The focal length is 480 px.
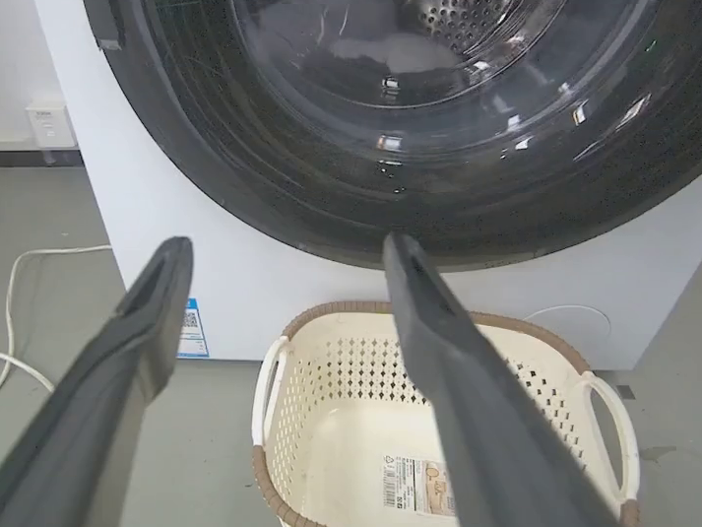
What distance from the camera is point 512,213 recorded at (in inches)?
16.57

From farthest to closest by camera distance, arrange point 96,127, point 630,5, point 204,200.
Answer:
point 204,200, point 96,127, point 630,5

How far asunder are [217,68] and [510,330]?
386 mm

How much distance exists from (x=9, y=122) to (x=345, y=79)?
0.976m

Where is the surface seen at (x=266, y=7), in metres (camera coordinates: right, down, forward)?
(-0.066, -0.202, 0.359)

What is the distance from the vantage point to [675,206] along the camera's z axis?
46.8 centimetres

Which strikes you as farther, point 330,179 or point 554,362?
point 554,362

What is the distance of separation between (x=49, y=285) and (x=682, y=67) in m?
0.866

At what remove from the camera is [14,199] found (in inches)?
37.56

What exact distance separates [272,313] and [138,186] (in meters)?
0.212

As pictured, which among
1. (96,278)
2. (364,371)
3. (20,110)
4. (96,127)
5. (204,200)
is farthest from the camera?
(20,110)

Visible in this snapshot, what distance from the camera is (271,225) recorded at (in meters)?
0.430

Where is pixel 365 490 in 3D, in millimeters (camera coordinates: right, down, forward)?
(15, 242, 539)

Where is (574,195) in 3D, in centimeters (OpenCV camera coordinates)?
(18.1, -5.6, 40.8)

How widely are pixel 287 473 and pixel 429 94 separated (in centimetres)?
38.8

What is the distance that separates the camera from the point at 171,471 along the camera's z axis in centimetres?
54.5

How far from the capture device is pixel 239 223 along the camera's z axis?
47.5 centimetres

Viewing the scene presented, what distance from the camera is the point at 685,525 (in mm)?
536

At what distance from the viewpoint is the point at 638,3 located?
33.8 centimetres

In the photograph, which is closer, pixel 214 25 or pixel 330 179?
pixel 214 25

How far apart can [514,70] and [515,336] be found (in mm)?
269

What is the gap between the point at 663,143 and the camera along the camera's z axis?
376 mm

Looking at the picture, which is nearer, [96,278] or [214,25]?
[214,25]
